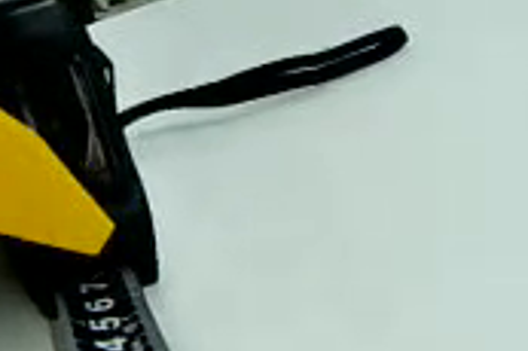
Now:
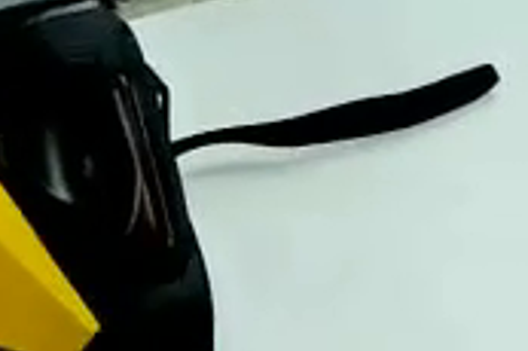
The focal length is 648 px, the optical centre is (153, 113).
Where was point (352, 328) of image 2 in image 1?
[266, 235]
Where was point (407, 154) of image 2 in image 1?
[327, 105]
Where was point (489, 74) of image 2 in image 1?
[399, 34]
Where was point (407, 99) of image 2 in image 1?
[323, 58]
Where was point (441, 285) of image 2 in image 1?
[342, 199]
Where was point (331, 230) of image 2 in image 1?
[256, 167]
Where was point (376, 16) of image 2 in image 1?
out of view
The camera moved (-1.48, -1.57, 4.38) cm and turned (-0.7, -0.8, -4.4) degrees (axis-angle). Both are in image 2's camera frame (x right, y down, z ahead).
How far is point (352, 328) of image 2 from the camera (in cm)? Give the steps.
In image 1: (266, 235)
Lens distortion: too large to triangulate
Estimated depth ≈ 14.8 cm
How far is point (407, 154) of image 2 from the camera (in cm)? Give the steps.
In image 1: (327, 105)
Lens distortion: too large to triangulate
Estimated depth ≈ 22.2 cm
